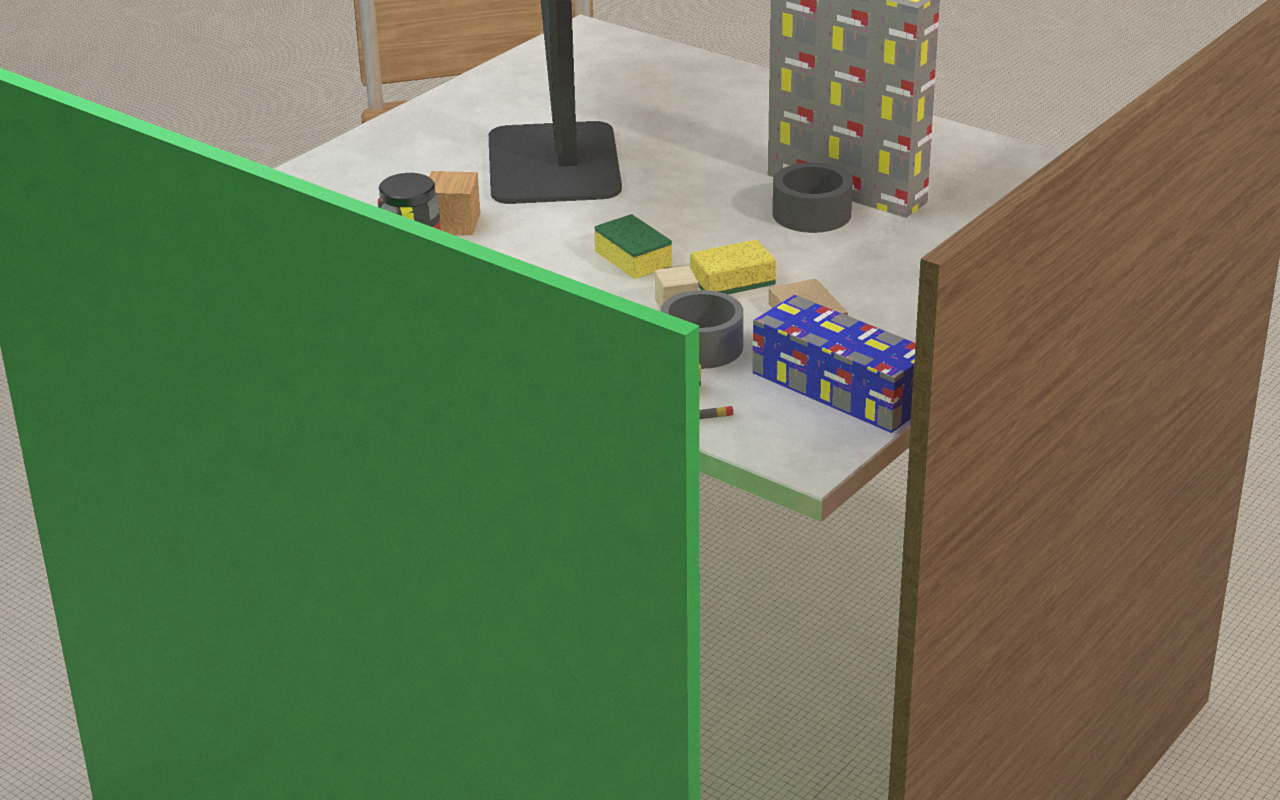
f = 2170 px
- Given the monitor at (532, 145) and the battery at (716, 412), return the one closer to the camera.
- the battery
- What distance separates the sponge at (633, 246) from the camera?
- approx. 8.5 feet
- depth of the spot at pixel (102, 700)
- approx. 9.4 feet
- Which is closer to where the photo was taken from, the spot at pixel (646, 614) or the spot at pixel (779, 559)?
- the spot at pixel (646, 614)
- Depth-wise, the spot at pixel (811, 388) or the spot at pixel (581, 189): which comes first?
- the spot at pixel (811, 388)
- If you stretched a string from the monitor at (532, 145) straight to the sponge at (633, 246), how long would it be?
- approx. 1.2 feet
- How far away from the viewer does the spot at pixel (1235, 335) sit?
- approx. 8.9 feet
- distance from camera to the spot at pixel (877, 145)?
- approx. 8.9 feet
